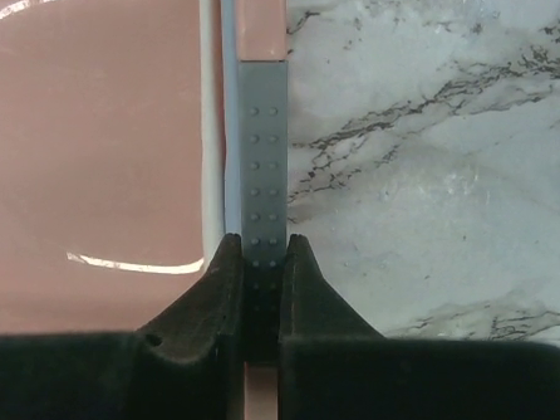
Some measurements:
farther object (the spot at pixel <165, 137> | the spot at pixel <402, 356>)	the spot at pixel <165, 137>
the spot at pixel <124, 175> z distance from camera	20.3 cm
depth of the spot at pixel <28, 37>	18.4 cm
